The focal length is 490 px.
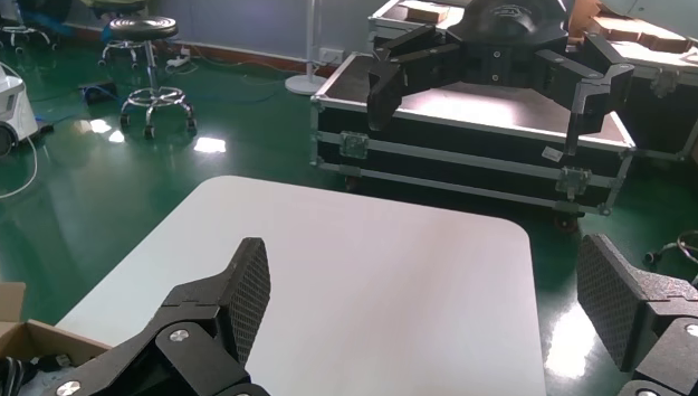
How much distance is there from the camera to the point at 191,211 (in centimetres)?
83.0

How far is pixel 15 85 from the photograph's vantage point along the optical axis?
2.310 m

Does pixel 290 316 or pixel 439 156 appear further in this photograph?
pixel 439 156

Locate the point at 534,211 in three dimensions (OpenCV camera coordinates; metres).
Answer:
(0.873, 0.065, 2.219)

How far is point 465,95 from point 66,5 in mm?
3130

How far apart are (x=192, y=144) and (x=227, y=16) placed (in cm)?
134.6

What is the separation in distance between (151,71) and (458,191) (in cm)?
179.4

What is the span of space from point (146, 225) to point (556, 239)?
1.699m

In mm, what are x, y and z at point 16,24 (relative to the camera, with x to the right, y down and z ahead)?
(-2358, -1231, 3733)

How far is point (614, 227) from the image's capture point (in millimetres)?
2156

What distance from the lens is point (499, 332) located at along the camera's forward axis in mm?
609

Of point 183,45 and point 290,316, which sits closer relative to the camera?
point 290,316

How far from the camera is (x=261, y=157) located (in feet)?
8.150

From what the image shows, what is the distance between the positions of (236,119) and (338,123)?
106.5cm

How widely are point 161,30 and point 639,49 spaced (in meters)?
2.338

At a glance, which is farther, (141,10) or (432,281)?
(141,10)

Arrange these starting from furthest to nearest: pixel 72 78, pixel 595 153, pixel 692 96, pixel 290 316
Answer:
pixel 72 78
pixel 692 96
pixel 595 153
pixel 290 316

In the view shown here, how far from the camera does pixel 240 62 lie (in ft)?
11.876

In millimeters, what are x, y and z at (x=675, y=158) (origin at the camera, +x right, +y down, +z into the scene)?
(1822, -225, 2569)

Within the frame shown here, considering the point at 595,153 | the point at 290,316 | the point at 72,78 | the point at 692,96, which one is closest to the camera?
the point at 290,316

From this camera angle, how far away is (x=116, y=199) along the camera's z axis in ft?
6.957

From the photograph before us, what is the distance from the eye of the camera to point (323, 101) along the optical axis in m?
1.927

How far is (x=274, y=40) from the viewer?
347.4 centimetres
